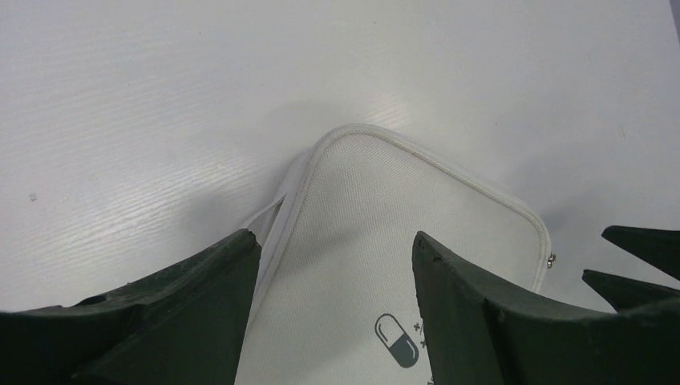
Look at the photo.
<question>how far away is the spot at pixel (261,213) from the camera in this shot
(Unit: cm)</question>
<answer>28.1 cm.</answer>
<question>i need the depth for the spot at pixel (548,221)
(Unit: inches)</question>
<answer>16.3 in.</answer>
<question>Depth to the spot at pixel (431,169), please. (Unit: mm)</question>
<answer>243 mm.</answer>
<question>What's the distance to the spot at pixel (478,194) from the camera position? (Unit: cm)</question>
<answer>25.4 cm.</answer>
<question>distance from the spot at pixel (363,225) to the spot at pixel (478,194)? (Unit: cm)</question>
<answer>9.3 cm.</answer>
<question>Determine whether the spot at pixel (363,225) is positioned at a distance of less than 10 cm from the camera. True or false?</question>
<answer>False.</answer>
